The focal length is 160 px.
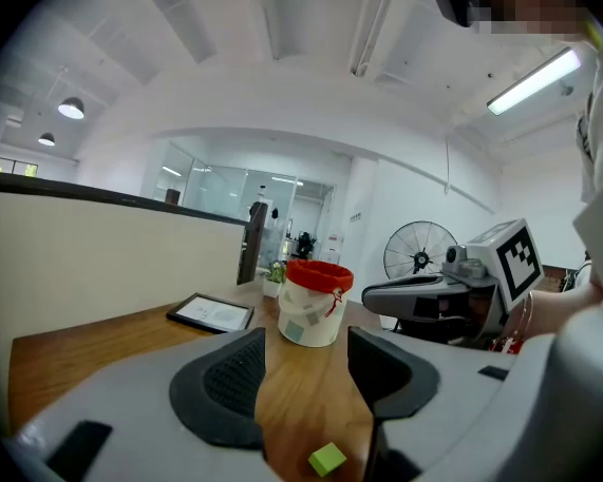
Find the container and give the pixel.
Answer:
[314, 302]

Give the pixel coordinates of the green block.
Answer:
(327, 459)

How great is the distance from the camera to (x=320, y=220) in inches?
171.71

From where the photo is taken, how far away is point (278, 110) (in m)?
1.684

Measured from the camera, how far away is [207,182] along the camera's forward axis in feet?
12.361

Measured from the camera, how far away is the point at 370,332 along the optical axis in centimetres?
9.1

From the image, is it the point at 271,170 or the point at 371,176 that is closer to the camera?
the point at 371,176

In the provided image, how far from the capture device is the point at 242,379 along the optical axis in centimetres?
7.3

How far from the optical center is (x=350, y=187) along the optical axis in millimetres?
3167

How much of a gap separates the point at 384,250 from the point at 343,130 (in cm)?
148.4

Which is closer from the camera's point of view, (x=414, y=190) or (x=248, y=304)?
(x=248, y=304)

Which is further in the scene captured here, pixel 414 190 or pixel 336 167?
pixel 336 167

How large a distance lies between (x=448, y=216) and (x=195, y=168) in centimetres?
515.9

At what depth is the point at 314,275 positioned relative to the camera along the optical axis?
34.9 cm

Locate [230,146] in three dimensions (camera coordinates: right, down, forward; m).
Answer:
(-1.778, -2.392, 3.543)

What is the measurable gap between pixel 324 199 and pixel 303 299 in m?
4.174

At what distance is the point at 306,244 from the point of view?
14.579 feet

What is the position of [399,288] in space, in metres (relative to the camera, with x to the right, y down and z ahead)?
(0.102, 0.049, 0.145)

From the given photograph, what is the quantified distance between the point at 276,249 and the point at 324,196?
197.3 centimetres
